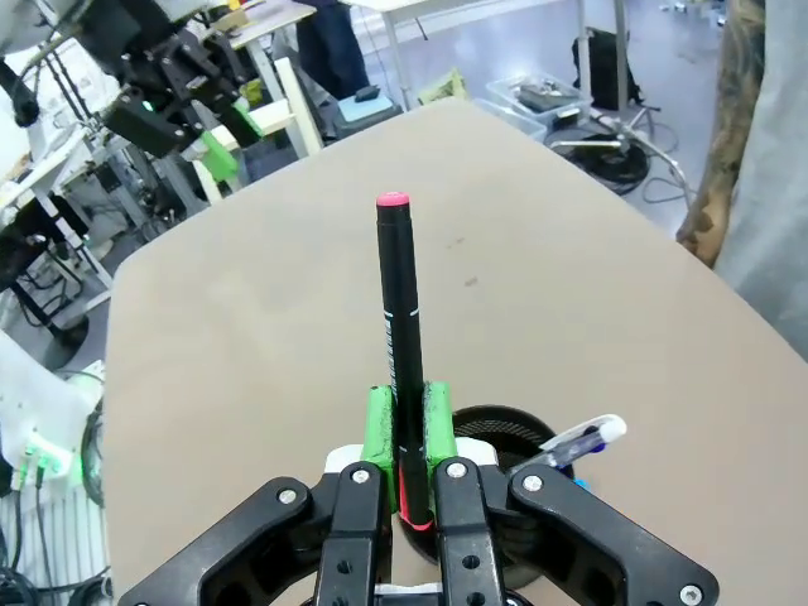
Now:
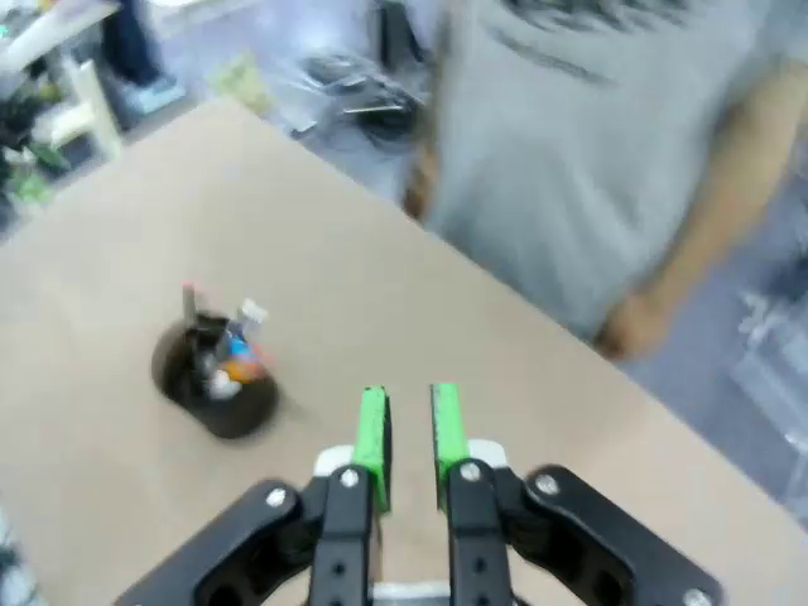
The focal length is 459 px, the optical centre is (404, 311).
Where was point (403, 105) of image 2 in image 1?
[622, 142]
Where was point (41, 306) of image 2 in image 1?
[204, 315]
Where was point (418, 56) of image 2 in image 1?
[635, 93]
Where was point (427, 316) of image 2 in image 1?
[753, 419]
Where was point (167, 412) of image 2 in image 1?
hidden
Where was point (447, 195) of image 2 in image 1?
[754, 249]
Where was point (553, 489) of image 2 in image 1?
on the gripper
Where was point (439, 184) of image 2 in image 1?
[740, 235]
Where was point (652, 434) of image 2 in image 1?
out of view
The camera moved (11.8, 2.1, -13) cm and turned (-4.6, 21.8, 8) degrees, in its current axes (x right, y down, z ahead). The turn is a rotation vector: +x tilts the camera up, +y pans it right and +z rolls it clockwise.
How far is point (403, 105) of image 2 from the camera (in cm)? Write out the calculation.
Match in image 1: (622, 142)
Lens distortion: too large to triangulate
Depth ≈ 181.1 cm
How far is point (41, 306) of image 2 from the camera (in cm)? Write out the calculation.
Match in image 1: (204, 315)
Lens distortion: too large to triangulate
Depth ≈ 48.8 cm
